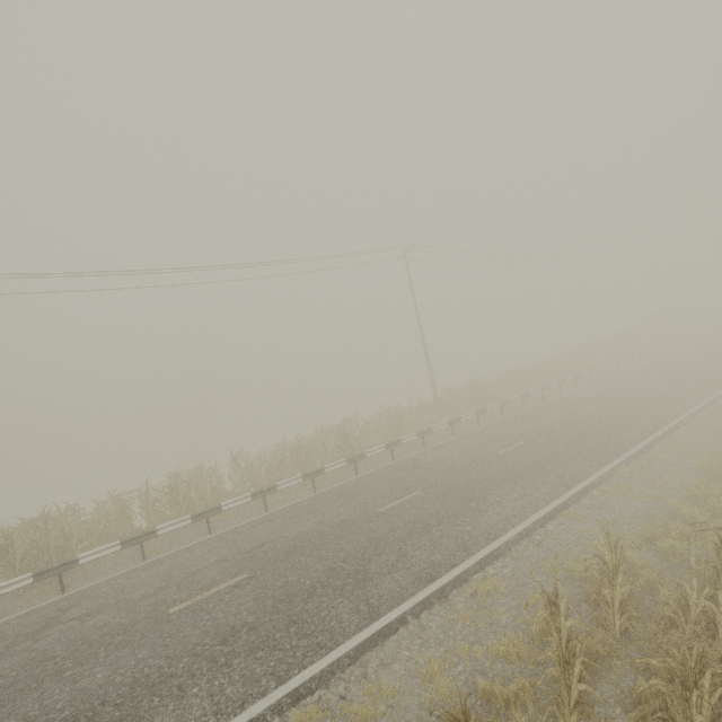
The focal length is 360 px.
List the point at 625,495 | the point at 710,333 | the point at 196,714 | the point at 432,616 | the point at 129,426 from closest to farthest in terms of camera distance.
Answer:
the point at 196,714 < the point at 432,616 < the point at 625,495 < the point at 710,333 < the point at 129,426

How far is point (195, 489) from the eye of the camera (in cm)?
1388

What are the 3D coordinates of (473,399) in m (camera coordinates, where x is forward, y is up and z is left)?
(23.12, -2.49, -7.19)

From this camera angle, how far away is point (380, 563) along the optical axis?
859 cm

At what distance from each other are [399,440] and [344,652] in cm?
1052

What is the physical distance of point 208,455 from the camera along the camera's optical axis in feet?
95.4

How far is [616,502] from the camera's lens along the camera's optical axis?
9766 millimetres

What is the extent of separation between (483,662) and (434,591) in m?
1.70

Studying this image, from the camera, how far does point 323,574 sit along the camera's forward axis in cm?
852

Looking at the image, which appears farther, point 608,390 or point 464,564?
point 608,390

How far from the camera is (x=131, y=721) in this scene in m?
5.69

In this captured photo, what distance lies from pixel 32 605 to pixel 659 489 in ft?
58.2

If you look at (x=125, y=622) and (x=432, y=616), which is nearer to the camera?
(x=432, y=616)

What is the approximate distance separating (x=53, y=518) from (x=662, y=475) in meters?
21.0

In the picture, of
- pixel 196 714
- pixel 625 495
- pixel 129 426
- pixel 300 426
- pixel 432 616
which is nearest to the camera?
pixel 196 714

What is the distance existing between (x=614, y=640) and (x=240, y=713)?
5.99 meters

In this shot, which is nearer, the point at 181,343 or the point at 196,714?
the point at 196,714

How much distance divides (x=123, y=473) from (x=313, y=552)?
2595 centimetres

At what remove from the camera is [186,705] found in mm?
5801

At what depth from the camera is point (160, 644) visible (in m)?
7.19

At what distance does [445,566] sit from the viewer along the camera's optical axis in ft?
26.7
